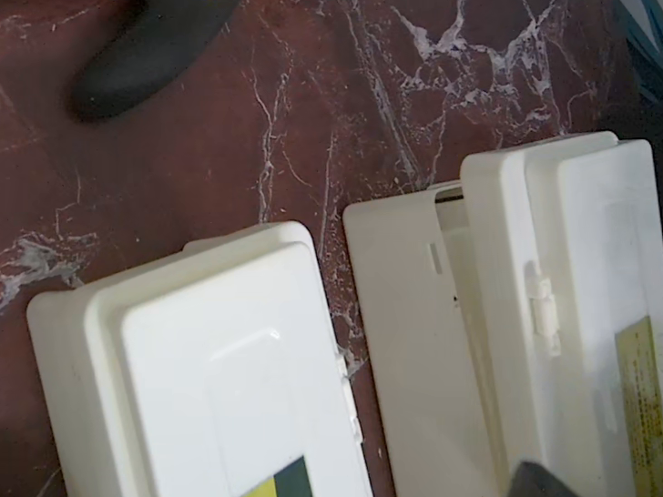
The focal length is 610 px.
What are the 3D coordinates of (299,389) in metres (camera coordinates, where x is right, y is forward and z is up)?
(-0.012, 0.209, -0.041)

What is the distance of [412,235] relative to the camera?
32.5cm

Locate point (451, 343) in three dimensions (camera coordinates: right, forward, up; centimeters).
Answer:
(5.3, 32.4, -4.0)

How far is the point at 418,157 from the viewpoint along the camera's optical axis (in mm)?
404

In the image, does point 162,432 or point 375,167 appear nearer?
point 162,432

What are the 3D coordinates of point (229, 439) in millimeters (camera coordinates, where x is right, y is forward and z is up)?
(-32, 189, -52)

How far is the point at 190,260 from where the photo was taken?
0.638 feet

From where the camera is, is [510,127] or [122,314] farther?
[510,127]

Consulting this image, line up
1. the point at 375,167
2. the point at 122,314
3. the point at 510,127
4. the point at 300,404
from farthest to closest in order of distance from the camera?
the point at 510,127 → the point at 375,167 → the point at 300,404 → the point at 122,314

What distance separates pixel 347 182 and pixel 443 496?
0.16 meters

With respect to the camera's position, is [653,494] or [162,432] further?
[653,494]

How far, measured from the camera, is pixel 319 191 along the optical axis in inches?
13.53

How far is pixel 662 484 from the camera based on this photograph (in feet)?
1.06

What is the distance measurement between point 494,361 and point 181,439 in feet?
0.55

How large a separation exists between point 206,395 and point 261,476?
3.1 centimetres

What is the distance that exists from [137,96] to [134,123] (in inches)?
0.66

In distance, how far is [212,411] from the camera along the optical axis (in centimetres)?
18.5

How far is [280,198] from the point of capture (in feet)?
1.07

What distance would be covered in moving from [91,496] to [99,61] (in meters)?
0.16

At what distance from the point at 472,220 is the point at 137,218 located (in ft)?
0.49

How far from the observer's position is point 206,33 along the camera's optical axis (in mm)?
270

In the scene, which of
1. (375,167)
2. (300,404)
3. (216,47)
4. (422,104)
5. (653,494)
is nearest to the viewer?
(300,404)

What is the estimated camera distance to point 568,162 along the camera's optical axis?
0.28 m
